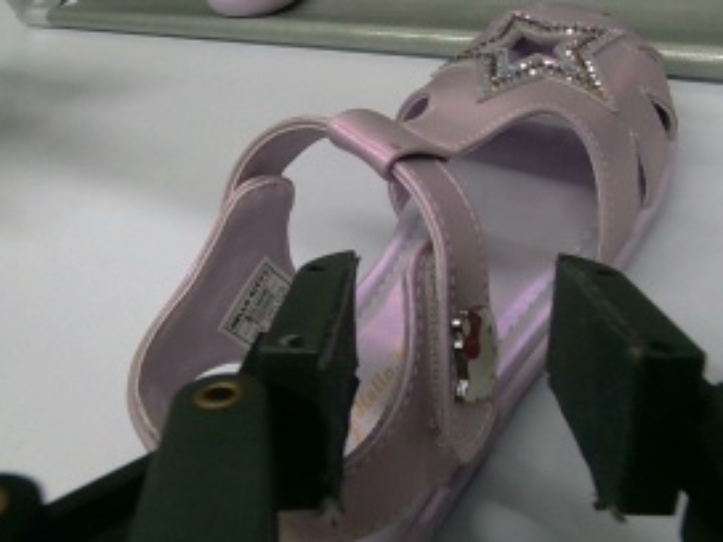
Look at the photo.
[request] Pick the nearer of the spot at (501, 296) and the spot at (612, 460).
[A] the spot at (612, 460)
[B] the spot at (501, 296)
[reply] [A] the spot at (612, 460)
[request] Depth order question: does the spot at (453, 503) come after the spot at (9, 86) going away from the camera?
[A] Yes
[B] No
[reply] [B] No
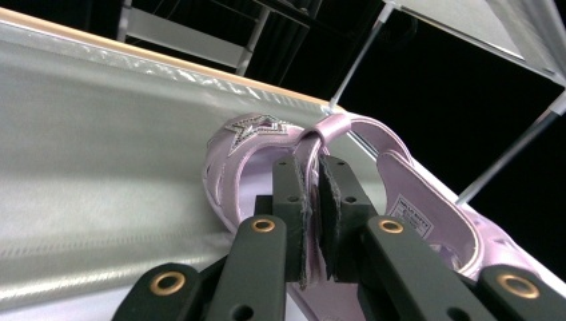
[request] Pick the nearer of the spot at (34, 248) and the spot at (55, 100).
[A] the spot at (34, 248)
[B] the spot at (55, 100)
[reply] [A] the spot at (34, 248)
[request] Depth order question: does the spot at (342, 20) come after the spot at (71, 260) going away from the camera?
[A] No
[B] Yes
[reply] [B] Yes
